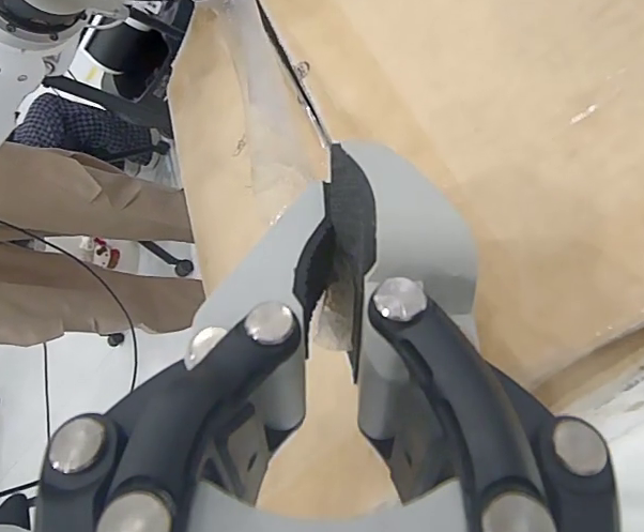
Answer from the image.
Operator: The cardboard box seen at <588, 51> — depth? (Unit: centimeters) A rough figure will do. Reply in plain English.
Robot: The cardboard box seen at <588, 51> appears at a camera distance of 14 centimeters.
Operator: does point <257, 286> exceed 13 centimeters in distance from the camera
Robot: Nope.
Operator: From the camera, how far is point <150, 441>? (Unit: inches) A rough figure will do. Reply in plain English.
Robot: The camera sees point <150, 441> at a depth of 3 inches.
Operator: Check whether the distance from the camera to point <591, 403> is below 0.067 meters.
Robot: Nope.
